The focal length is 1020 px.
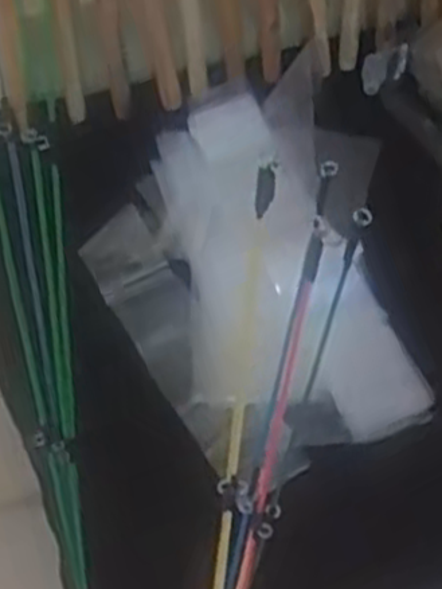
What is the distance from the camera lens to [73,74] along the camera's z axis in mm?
1001

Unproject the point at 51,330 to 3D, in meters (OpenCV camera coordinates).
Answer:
(-0.085, 0.018, 0.513)

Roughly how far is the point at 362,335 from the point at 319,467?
0.118 meters

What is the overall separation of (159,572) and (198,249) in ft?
0.916

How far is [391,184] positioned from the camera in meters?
0.918

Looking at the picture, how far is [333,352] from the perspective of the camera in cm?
76.9

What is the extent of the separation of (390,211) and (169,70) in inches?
10.81

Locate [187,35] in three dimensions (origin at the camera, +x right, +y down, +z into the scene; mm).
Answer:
(-33, -252, 982)

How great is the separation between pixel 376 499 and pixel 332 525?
38 mm

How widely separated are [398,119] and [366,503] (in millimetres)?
435

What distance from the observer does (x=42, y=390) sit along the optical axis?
52.9cm

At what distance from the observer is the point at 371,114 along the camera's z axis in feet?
3.274

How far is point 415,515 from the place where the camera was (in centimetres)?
70.2

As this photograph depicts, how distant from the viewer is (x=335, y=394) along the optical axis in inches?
29.57

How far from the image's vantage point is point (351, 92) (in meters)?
1.020

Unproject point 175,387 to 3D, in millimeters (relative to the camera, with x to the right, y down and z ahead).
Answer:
(-34, 70, 772)

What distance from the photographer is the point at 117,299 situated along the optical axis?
83.1cm

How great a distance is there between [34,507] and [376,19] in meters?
0.825
